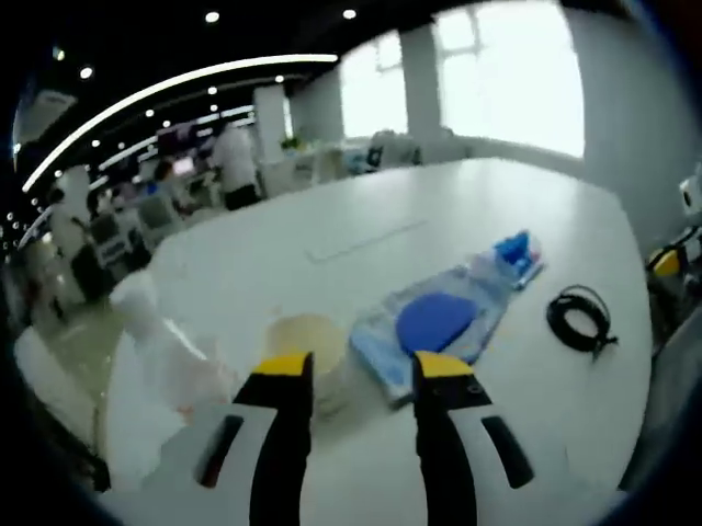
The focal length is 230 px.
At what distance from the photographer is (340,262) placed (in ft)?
1.351

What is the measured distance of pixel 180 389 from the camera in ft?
0.283

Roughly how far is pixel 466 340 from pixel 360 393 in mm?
128

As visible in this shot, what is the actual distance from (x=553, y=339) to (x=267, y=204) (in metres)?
0.919

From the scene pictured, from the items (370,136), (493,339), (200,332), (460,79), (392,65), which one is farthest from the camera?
(370,136)

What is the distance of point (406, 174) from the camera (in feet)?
3.441

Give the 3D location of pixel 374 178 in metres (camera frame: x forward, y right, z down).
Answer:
(1.026, 0.064, -0.365)

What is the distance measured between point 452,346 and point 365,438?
131mm

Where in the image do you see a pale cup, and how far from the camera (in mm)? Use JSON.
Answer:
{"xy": [310, 338], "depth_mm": 168}

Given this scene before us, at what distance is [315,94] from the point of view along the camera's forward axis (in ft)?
14.399

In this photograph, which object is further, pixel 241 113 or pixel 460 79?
pixel 241 113

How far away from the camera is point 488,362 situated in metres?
0.203

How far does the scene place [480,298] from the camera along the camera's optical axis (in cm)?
27.7

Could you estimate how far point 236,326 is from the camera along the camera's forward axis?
28.7cm

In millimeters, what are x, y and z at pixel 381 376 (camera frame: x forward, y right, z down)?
(192, 19, 108)

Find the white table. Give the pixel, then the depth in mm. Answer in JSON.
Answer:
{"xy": [362, 208], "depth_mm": 649}

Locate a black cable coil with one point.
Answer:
(577, 318)

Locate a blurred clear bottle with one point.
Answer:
(173, 357)

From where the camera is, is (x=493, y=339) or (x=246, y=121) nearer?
(x=493, y=339)

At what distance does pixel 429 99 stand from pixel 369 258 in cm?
291.9

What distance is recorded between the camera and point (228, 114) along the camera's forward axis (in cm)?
422.2
